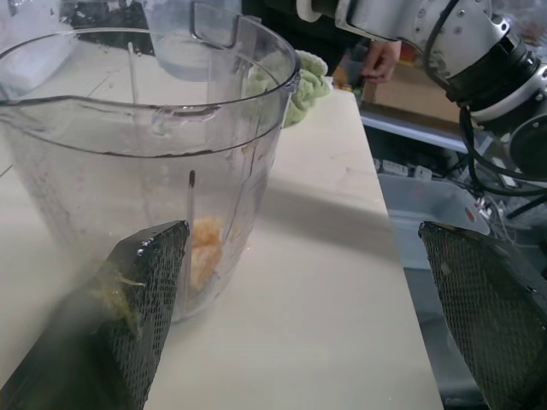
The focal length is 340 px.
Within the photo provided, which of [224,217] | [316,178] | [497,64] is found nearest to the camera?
[224,217]

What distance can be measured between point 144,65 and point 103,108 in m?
0.13

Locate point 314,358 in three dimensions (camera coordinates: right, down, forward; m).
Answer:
(0.030, 0.106, 0.235)

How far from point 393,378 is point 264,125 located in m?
0.21

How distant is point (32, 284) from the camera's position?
9.20 inches

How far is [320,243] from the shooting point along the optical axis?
319 millimetres

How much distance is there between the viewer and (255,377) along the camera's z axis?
0.714 feet

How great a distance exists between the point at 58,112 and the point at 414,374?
26.5 cm

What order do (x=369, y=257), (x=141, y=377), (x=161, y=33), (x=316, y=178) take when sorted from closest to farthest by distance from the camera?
(x=141, y=377)
(x=161, y=33)
(x=369, y=257)
(x=316, y=178)

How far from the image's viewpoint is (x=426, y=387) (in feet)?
0.77

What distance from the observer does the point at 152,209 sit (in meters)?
0.13

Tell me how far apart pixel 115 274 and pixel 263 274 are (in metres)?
0.22

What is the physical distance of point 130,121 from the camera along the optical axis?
98 mm

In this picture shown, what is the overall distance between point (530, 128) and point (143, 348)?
0.30 meters

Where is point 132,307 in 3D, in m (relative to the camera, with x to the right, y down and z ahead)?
(-0.026, 0.018, 0.061)

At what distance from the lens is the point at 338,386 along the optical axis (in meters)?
0.22

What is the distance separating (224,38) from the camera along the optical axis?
194 millimetres

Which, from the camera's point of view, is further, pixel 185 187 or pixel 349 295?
pixel 349 295

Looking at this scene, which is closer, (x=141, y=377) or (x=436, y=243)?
(x=141, y=377)

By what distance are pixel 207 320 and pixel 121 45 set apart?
0.18 meters

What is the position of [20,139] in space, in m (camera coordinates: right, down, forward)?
(-0.079, -0.022, 0.104)

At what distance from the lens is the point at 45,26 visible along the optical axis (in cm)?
15.3

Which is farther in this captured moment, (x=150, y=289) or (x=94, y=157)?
(x=94, y=157)
